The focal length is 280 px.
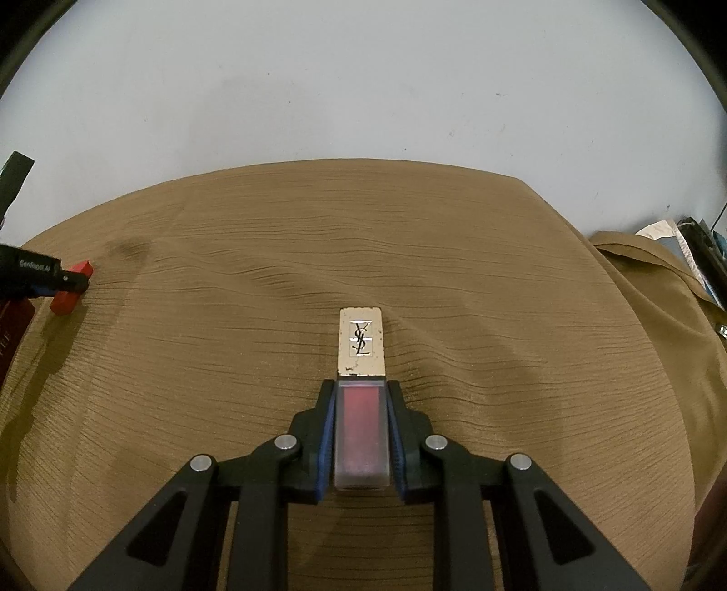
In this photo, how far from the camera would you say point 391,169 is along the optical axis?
33.7 centimetres

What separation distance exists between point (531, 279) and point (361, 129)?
291mm

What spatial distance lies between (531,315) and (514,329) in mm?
23

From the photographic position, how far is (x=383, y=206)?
0.27 metres

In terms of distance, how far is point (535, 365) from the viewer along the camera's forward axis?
15.4cm

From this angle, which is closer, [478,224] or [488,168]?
[478,224]

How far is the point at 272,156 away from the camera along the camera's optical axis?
0.35 meters

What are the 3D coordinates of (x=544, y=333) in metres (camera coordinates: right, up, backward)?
(0.129, -0.021, -0.171)

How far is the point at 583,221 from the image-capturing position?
17.34 inches

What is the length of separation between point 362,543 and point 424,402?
0.08 m

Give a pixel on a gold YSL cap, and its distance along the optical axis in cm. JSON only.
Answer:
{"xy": [362, 341], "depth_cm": 12.4}

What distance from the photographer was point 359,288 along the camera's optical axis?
0.20 metres

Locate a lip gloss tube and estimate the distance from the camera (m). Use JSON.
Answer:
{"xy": [361, 432], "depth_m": 0.097}

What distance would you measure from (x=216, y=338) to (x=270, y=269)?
0.225 ft

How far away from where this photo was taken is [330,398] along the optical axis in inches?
3.99

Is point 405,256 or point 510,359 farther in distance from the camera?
point 405,256

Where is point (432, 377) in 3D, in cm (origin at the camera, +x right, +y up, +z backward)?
(3.7, -4.0, -14.8)

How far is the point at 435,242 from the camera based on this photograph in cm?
23.6

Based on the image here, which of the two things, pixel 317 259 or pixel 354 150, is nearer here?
pixel 317 259
